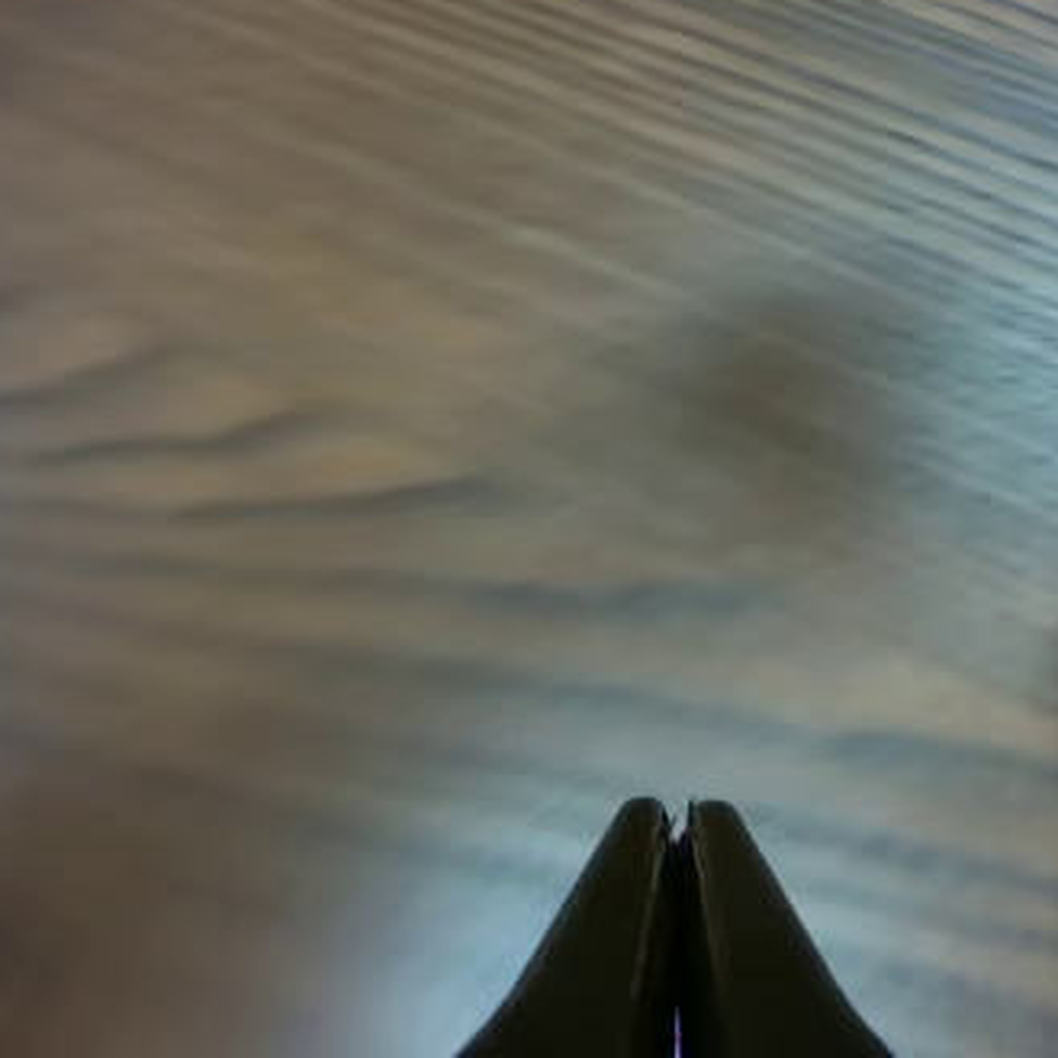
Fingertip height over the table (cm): 7.5
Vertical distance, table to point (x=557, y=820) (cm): 0.0
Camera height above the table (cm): 16.7
